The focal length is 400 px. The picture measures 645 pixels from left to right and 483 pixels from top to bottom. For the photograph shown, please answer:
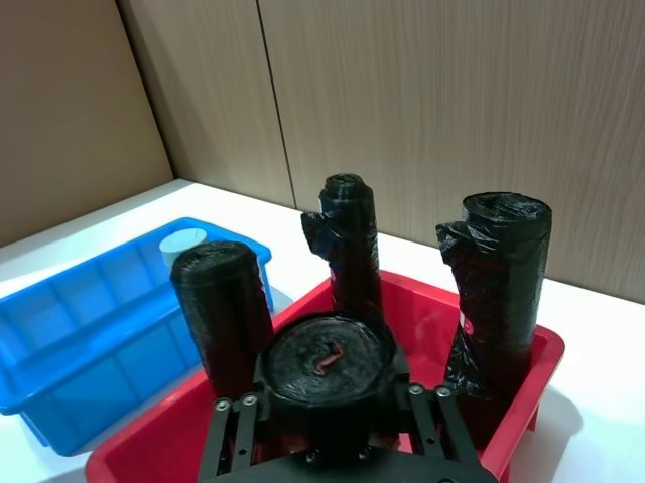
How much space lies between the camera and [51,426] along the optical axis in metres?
0.285

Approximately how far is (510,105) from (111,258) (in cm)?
44.3

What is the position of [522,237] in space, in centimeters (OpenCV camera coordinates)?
(9.9, -0.2, 19.4)

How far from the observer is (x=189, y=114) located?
2.461ft

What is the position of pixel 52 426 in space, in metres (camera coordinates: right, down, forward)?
(-0.195, 0.134, 0.286)

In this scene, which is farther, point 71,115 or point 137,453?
point 71,115

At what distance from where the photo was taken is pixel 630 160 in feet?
1.053

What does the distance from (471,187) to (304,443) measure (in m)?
0.372

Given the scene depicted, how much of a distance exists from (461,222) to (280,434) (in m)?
0.148

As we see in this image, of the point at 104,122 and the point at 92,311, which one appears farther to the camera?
the point at 104,122

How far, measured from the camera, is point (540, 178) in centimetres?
37.5

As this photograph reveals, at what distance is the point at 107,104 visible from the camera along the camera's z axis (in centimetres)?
75.8

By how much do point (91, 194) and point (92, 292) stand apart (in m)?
0.425

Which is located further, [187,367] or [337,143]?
[337,143]

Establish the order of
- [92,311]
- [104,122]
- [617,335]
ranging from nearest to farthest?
[617,335] < [92,311] < [104,122]

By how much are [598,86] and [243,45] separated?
0.451 meters

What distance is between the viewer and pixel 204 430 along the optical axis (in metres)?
0.265

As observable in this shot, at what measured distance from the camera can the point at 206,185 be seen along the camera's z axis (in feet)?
2.725

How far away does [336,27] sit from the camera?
45.4 centimetres

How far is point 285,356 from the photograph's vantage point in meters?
0.133

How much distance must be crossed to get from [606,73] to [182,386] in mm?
388

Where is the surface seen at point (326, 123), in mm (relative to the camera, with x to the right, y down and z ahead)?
(7, -159, 530)

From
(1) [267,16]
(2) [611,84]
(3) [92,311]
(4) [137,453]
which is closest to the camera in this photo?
(4) [137,453]
